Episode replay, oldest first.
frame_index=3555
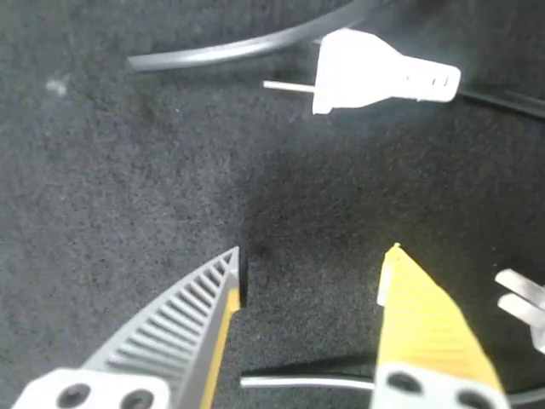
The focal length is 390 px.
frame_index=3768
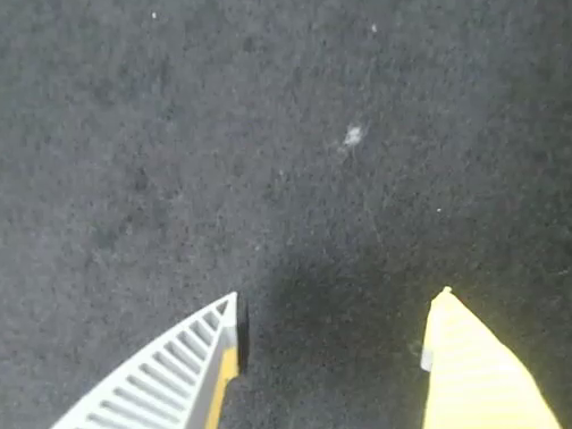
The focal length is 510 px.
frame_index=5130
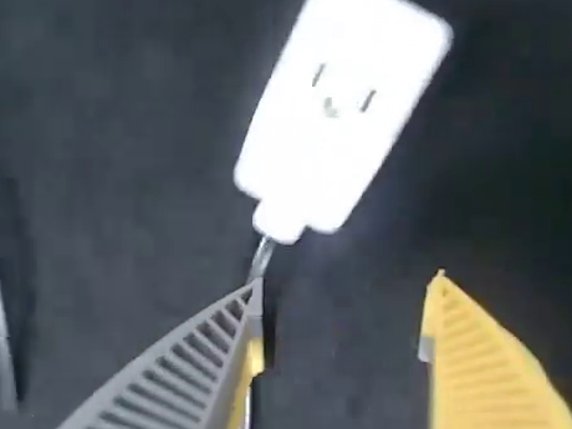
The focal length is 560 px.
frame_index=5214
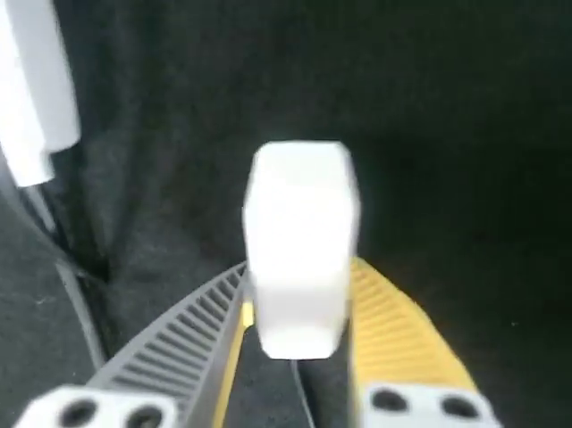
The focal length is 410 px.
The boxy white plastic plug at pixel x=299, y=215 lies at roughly 3.5in from the camera.
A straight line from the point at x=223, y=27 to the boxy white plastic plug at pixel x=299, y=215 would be 1.9in long.
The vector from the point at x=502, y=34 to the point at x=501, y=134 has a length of 0.9in.
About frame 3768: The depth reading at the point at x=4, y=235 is 5.6in.
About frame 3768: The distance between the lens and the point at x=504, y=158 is 5.2in.
